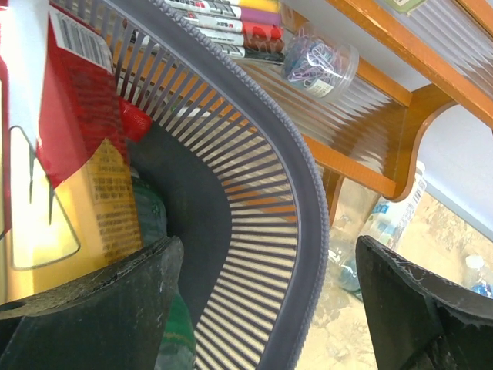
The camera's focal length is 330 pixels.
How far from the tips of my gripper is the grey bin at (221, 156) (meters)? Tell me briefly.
0.091 m.
